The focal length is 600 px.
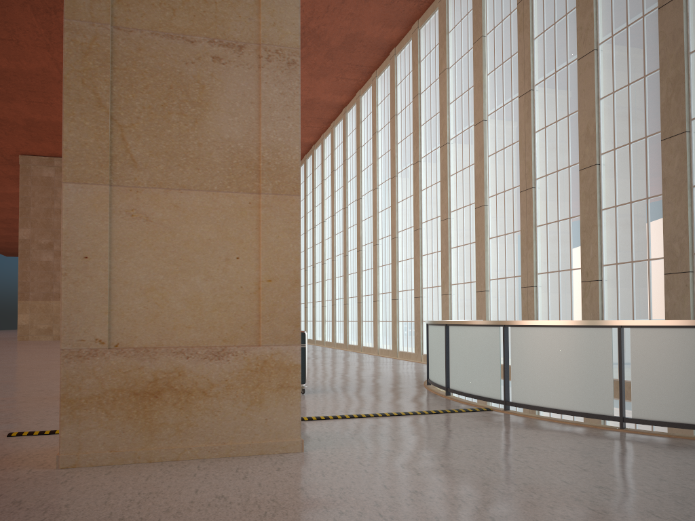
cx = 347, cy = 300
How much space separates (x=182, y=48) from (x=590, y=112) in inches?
565

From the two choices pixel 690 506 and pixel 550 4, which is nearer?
pixel 690 506

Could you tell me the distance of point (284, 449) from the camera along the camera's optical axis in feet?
26.6

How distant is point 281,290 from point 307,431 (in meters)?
2.73

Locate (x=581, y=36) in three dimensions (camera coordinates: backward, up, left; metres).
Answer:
(-18.77, 8.24, -7.31)

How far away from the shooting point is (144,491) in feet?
20.8

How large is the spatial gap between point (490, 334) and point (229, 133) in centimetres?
670

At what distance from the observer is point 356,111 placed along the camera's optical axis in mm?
41174

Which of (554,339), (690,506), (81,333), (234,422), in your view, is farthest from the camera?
(554,339)

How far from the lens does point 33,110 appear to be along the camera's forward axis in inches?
1740

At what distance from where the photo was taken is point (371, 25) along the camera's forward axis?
104 ft

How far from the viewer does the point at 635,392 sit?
31.3 feet

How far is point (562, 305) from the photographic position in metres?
19.8

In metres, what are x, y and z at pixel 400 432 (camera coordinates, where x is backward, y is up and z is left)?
(-9.57, -2.11, -0.85)

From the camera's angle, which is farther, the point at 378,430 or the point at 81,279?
the point at 378,430

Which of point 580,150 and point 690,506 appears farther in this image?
point 580,150

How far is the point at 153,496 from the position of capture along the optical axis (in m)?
6.16

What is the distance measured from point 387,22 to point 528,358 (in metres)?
25.6

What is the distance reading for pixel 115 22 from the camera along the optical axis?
25.3ft

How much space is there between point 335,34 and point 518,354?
2660cm

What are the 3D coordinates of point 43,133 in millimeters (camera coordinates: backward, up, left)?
(-49825, 13768, 25253)

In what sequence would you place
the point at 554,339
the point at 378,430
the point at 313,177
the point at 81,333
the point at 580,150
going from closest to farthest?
the point at 81,333 → the point at 378,430 → the point at 554,339 → the point at 580,150 → the point at 313,177

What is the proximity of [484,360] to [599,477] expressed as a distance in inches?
220
